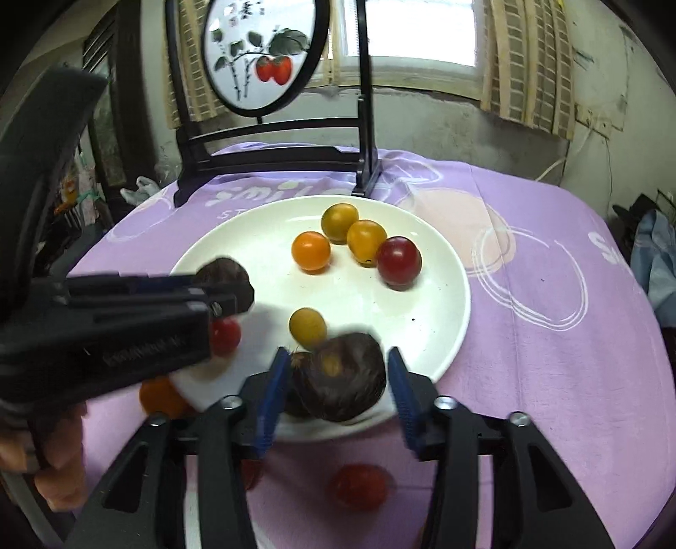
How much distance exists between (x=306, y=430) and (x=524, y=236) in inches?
12.12

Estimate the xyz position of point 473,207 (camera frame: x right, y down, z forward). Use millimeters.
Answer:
(171, -102, 290)

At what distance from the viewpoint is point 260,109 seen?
315mm

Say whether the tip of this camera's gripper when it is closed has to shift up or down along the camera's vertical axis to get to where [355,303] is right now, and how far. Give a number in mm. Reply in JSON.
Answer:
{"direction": "up", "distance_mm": 24}

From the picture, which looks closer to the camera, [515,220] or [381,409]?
[381,409]

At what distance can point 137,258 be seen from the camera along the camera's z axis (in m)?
0.290

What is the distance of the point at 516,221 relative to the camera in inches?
10.81

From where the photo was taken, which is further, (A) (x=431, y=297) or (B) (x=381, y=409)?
(A) (x=431, y=297)

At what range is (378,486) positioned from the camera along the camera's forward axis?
4.05 inches

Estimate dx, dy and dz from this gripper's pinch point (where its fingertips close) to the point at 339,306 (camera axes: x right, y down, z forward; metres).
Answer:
(-0.001, -0.022, 0.082)

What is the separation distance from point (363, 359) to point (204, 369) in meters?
0.127

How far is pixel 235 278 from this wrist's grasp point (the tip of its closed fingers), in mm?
77

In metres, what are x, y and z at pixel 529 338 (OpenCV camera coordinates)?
(0.155, 0.042, 0.168)

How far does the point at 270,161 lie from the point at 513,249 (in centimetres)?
37.7

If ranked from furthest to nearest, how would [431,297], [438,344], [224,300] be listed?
1. [431,297]
2. [438,344]
3. [224,300]

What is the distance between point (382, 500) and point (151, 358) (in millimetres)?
124

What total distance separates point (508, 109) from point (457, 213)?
0.536m

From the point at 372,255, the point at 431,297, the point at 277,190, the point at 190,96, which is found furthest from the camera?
the point at 190,96

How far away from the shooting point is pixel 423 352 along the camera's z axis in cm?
16.5

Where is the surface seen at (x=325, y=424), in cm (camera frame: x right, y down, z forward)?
(-0.7, 6.9, 12.0)

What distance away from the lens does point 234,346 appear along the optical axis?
171 millimetres

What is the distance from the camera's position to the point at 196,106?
77.4 cm

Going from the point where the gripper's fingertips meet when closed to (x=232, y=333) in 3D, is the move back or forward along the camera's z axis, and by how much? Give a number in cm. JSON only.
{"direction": "forward", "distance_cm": 4.0}

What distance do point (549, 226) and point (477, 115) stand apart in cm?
69.4

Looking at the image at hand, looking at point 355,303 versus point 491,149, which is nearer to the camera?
point 355,303

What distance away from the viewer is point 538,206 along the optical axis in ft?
0.977

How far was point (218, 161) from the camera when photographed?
409mm
